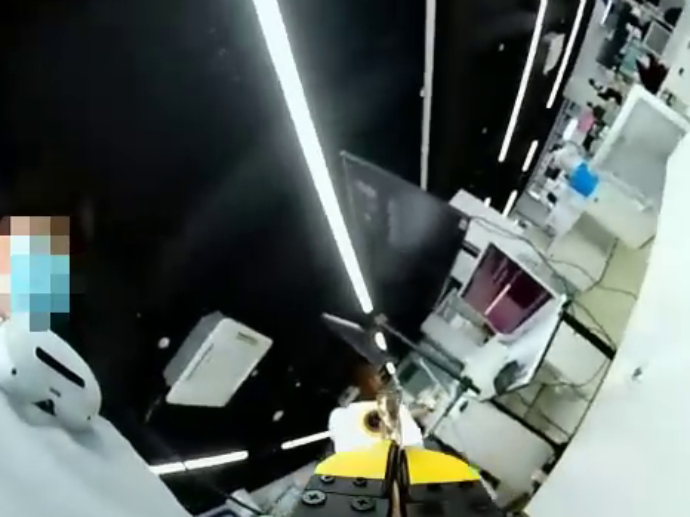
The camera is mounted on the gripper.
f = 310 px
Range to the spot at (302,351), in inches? 156.9
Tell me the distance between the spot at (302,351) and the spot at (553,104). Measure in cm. 612.3
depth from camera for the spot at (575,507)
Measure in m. 0.229
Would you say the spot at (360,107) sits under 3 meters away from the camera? Yes
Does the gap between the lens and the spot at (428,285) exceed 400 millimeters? Yes
